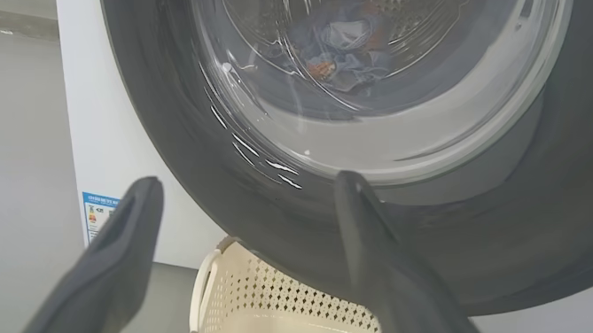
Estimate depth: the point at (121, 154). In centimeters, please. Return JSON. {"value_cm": 53.6}
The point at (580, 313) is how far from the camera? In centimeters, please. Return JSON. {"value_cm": 76.8}
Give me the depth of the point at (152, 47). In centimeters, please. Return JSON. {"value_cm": 42.4}
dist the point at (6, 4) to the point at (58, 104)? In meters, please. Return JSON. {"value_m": 0.502}
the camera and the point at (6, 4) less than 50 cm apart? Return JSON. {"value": false}
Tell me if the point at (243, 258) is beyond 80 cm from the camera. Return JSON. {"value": false}
